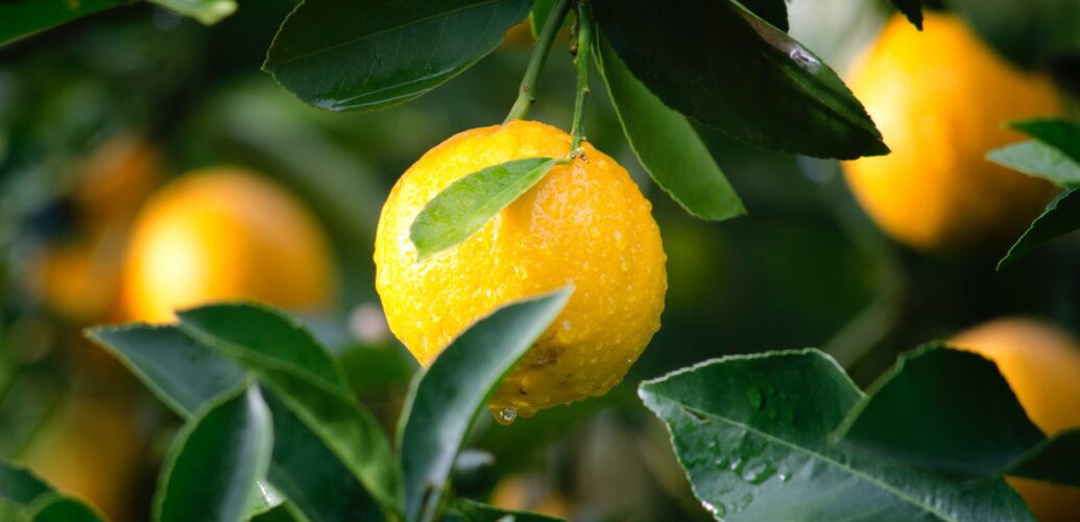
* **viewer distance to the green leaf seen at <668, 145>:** 0.452m
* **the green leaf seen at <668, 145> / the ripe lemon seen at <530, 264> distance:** 0.062m
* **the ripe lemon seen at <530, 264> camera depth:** 0.407m
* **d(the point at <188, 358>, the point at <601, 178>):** 0.112m
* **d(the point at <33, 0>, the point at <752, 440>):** 0.195m
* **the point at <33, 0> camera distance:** 0.442m
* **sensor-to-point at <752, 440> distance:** 0.419m
